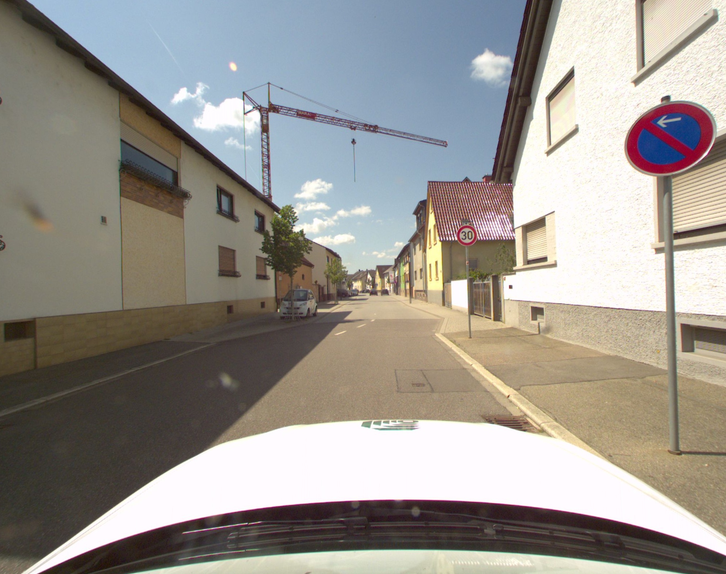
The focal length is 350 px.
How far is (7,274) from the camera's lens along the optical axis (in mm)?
7104

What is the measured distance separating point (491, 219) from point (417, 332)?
1840 centimetres

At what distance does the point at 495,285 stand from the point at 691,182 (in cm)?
873

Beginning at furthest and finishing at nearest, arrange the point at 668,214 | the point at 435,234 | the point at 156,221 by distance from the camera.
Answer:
the point at 435,234, the point at 156,221, the point at 668,214

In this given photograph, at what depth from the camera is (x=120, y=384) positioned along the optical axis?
651cm

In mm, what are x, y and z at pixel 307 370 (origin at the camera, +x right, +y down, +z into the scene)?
(-1018, 1558, 6696)

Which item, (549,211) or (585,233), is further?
(549,211)

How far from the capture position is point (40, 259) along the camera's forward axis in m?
7.78

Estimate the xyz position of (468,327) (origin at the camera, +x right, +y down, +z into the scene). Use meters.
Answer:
(3.73, 1.39, 12.03)

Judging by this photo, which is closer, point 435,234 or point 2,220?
point 2,220

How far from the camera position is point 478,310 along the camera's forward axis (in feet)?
54.3

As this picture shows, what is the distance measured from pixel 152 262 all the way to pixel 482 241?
21.4 meters

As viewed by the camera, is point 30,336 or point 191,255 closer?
point 30,336

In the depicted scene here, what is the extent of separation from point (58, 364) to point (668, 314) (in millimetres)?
11700

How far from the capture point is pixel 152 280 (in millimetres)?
11396

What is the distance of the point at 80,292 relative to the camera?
8.76 meters

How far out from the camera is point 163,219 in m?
12.1

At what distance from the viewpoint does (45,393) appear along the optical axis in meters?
6.08

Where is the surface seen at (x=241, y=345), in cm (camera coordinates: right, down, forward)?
(-357, 171, 1062)

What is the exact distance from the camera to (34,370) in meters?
7.52

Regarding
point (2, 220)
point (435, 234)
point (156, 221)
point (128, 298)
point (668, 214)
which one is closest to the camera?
point (668, 214)

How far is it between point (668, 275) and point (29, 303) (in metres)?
11.7

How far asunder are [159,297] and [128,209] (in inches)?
111
